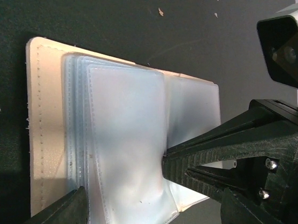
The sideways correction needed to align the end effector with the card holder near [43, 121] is 5 centimetres to the left.
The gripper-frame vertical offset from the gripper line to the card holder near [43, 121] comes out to 4 centimetres up.
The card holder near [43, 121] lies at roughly 9 centimetres from the camera.
